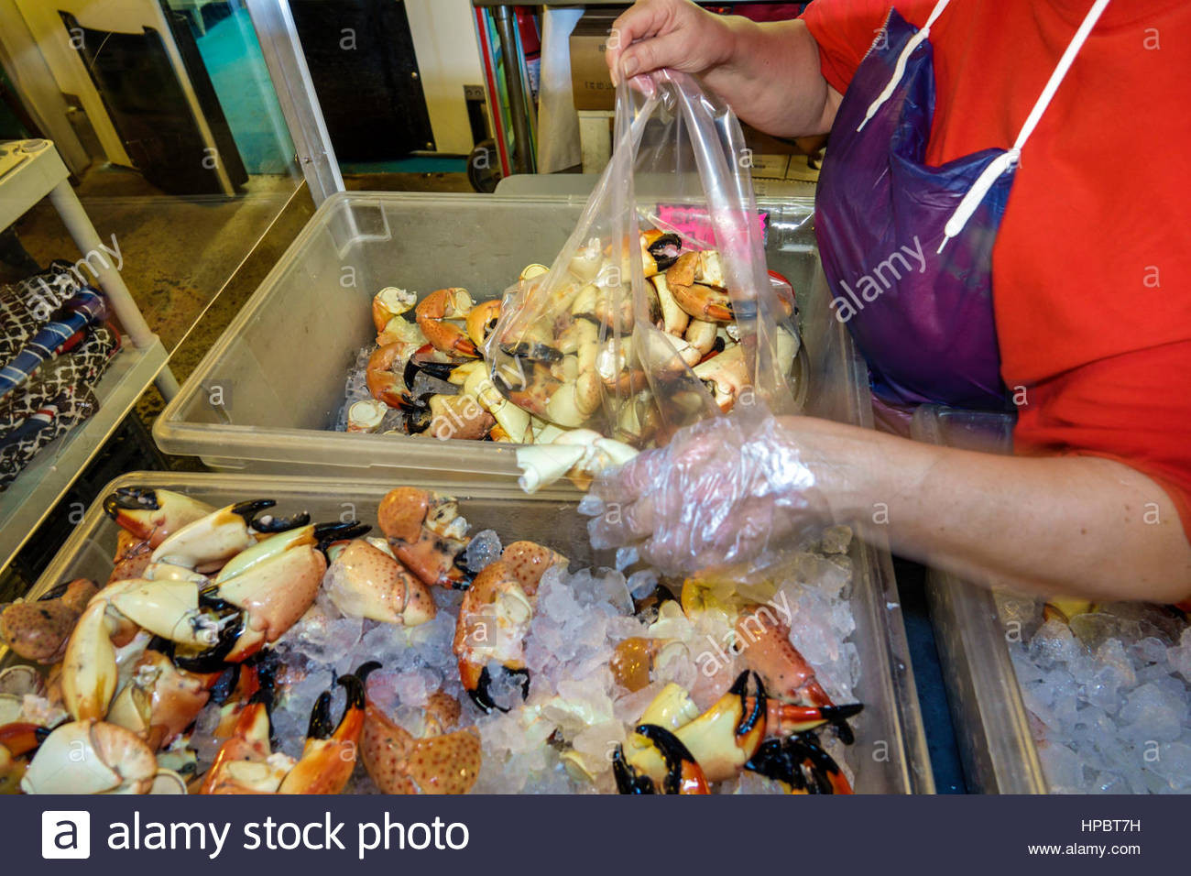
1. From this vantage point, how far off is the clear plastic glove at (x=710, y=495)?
approx. 451mm
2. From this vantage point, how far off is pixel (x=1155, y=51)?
approx. 424mm
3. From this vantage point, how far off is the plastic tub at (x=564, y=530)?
approx. 558mm
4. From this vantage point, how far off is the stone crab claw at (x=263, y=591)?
approx. 477mm
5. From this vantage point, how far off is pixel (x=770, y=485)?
approx. 437mm
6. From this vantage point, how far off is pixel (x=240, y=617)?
approx. 467mm
